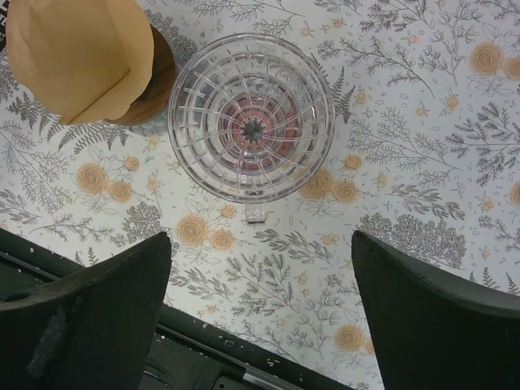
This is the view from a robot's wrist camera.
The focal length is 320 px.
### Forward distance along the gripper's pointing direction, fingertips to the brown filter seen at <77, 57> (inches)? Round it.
7 inches

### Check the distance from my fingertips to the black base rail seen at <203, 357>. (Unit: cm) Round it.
36 centimetres

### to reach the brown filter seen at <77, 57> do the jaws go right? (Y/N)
N

